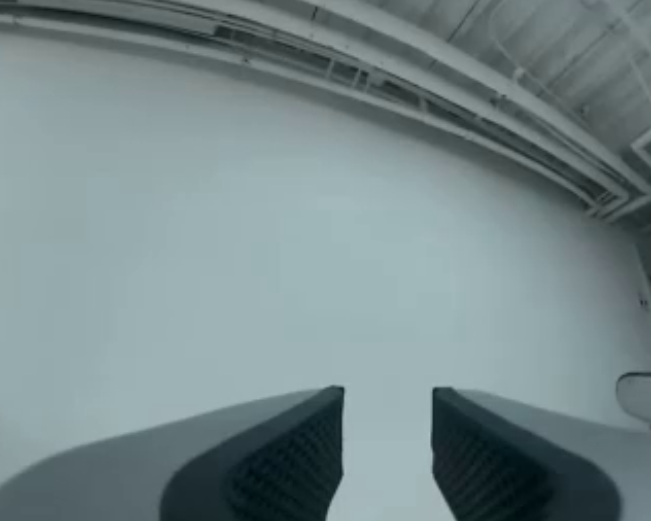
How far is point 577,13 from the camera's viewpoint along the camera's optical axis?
39.33 inches

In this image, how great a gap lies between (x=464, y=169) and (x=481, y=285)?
2.313 feet

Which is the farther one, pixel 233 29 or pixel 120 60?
pixel 233 29

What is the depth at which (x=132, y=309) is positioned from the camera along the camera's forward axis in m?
0.91

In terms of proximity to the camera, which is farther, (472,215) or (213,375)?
(472,215)

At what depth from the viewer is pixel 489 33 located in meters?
1.27

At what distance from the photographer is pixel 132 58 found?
1241 millimetres

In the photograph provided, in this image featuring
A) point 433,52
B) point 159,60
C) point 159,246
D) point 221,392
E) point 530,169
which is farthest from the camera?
point 530,169

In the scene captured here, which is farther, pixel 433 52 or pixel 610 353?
pixel 610 353

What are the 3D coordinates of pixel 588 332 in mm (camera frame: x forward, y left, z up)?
(1418, -1522, -460)

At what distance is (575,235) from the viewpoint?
1.74m

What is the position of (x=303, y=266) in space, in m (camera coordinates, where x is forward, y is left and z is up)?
(1.113, 0.077, -0.022)

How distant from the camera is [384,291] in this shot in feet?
3.82

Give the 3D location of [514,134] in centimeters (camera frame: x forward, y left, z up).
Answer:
(158.6, -113.5, 77.7)

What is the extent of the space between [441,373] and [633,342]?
177.7cm

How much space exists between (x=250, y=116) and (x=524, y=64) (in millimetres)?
1562

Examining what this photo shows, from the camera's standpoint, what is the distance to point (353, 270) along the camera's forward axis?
1.16 m

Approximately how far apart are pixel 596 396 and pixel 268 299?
1787 millimetres

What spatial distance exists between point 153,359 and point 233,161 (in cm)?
75.9

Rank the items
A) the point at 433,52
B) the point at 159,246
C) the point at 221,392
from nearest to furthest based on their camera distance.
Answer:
the point at 221,392 < the point at 159,246 < the point at 433,52

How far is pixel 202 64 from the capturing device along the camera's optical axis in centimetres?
134.2

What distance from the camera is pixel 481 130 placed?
5.168ft

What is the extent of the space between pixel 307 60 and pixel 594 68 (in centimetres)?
171.8
